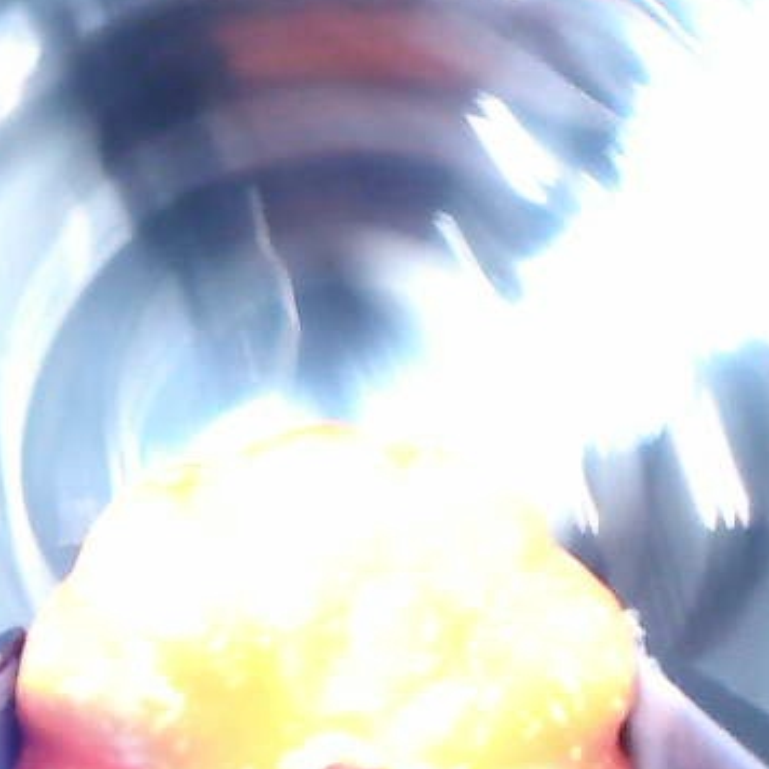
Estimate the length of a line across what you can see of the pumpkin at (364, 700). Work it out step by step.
Physical size ≈ 7.4 cm
Opposite edges: (18, 700), (631, 700)
Size in the image = 631 − 18 = 613 px
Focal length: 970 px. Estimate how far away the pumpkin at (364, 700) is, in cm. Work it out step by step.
Depth = focal length × physical size / size in the image = 970 × 7.4 / 613 = 11.7 cm
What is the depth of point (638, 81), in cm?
22.2
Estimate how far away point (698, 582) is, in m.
0.24
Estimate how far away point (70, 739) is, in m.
0.11
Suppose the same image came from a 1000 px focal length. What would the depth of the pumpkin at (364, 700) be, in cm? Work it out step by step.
Depth = focal length × physical size / size in the image = 1000 × 7.4 / 613 = 12.1 cm
